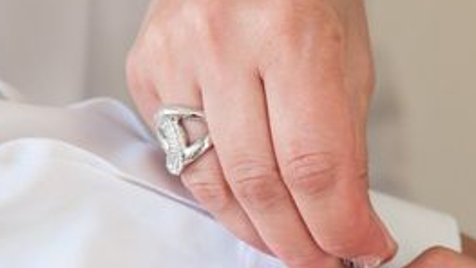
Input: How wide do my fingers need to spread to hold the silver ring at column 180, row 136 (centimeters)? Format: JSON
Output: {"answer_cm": 2.0}
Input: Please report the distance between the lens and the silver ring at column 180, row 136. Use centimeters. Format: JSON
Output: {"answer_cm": 61.3}
